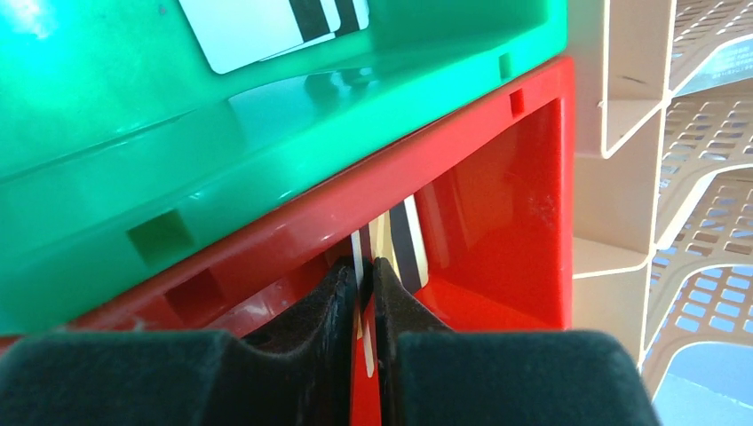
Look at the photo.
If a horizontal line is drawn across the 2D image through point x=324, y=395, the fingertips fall above it.
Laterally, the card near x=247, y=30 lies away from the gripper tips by 4cm to the left.
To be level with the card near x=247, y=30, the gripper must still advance 4cm.
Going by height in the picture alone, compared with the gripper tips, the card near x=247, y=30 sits higher.
